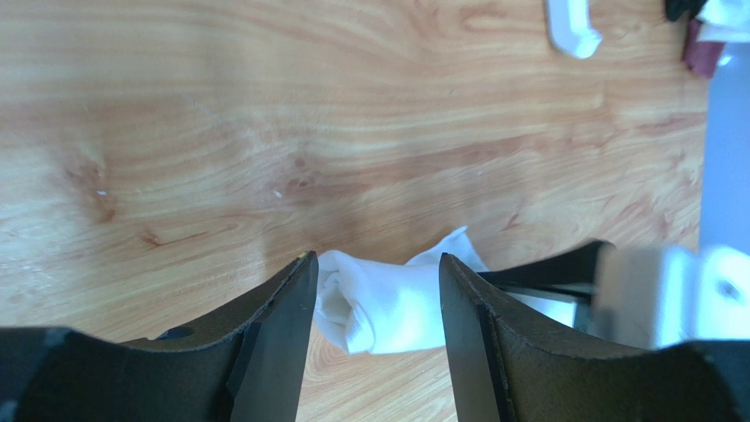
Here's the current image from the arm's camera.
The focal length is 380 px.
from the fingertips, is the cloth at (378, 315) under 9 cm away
Yes

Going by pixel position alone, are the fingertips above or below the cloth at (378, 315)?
Above

